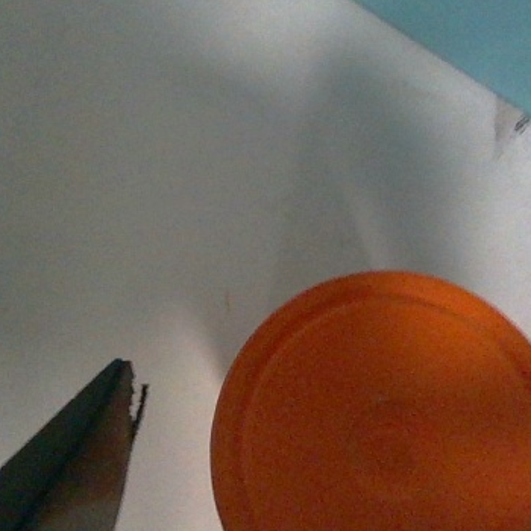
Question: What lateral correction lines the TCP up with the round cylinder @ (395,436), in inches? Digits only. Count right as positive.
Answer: 0.3

